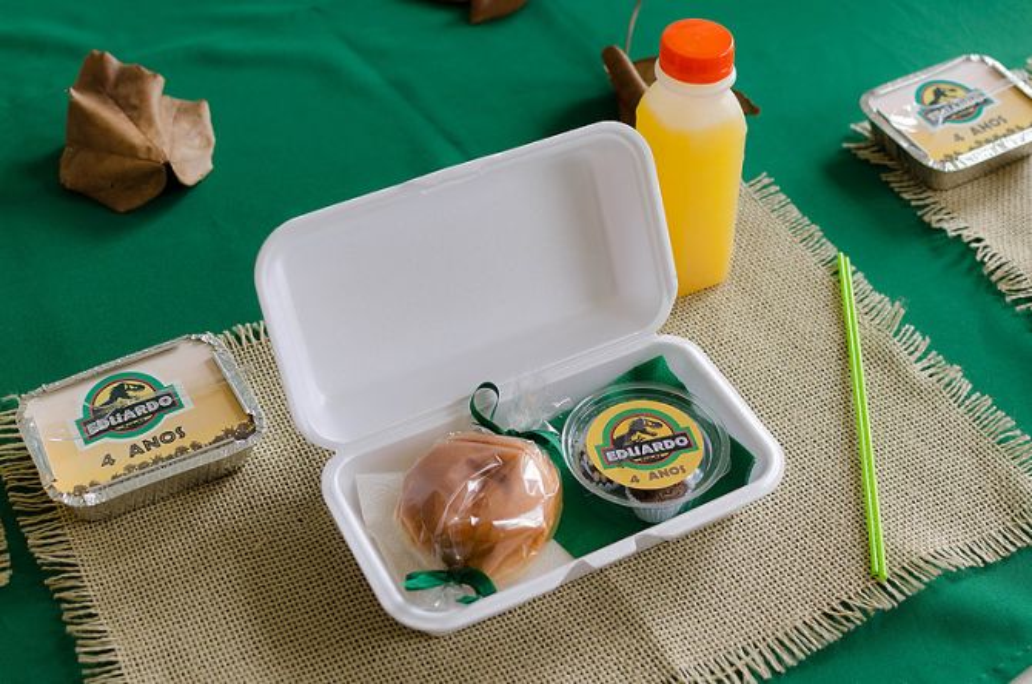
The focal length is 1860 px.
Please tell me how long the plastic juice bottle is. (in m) 0.122 m.
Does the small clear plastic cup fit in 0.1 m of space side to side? Yes.
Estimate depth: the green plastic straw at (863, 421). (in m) 0.845 m.
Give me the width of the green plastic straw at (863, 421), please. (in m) 0.006 m.
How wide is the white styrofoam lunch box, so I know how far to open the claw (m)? 0.185 m.
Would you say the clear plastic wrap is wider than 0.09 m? No.
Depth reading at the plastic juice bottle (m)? 0.844 m.
